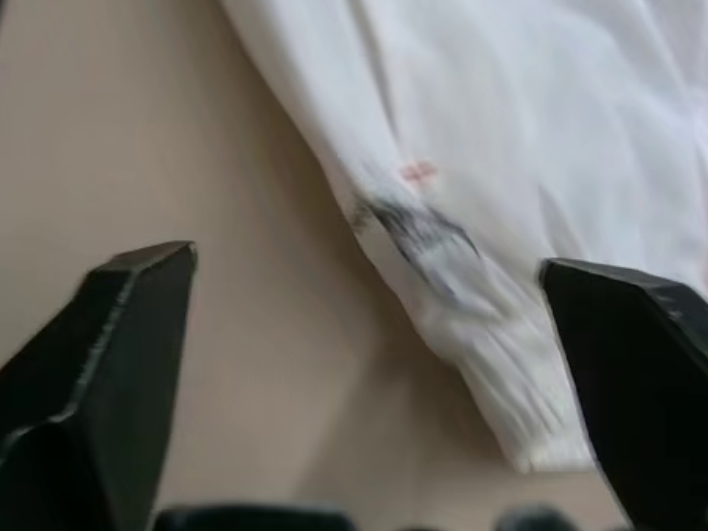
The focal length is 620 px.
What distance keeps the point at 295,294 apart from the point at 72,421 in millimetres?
70

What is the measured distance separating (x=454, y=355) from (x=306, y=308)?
31 mm

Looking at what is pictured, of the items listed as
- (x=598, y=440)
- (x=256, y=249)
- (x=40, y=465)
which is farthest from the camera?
(x=256, y=249)

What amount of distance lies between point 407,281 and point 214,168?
45mm

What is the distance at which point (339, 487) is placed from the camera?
0.407ft

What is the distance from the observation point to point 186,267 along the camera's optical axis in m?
0.09

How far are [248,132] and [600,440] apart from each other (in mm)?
88

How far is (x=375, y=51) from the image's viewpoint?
142mm

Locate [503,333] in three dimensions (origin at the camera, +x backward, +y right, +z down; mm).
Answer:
(-125, 30, 13)

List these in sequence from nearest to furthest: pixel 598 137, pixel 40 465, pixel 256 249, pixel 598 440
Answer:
pixel 40 465 → pixel 598 440 → pixel 256 249 → pixel 598 137

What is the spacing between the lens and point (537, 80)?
17.6 cm

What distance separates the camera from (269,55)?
13.0 cm

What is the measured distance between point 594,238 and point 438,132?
5.6 centimetres

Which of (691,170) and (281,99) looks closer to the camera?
(281,99)

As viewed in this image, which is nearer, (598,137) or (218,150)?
(218,150)

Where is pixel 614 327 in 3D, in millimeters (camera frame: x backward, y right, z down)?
(-82, 34, 8)

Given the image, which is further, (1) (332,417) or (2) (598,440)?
(1) (332,417)

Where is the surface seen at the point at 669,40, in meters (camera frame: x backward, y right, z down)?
(-0.226, 0.117, -0.083)

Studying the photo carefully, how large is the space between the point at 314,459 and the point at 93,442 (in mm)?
66

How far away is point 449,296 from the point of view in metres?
0.12

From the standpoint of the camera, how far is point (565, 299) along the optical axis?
3.82 inches

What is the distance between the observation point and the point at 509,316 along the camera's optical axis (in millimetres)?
128

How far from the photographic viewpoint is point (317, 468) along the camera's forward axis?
0.397ft
